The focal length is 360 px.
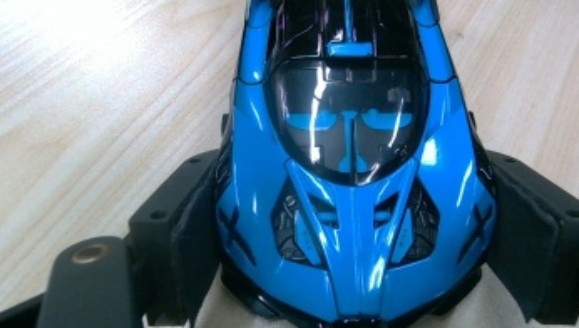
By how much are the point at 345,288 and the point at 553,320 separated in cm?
3.9

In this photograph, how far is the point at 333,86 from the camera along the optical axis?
93mm

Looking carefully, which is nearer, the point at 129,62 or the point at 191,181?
the point at 191,181

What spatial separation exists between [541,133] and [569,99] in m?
0.02

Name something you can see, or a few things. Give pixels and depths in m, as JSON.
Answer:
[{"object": "car", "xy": [352, 169], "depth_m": 0.087}]

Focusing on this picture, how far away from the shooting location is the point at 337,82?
0.09 metres

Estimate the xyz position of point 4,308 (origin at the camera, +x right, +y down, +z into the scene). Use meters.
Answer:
(-0.073, 0.037, 0.100)

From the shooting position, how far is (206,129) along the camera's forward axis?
0.12 metres

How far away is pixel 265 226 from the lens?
0.273 ft

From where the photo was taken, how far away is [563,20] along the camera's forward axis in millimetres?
142

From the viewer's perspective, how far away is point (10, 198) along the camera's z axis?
0.12m

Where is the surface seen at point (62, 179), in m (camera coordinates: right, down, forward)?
(-0.070, 0.005, 0.117)

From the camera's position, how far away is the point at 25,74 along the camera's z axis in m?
0.14

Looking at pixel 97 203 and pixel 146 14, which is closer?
pixel 97 203

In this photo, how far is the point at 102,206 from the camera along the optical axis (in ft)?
0.37

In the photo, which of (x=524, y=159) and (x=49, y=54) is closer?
(x=524, y=159)

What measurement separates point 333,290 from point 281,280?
1.2 cm

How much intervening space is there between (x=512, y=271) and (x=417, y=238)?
0.02m
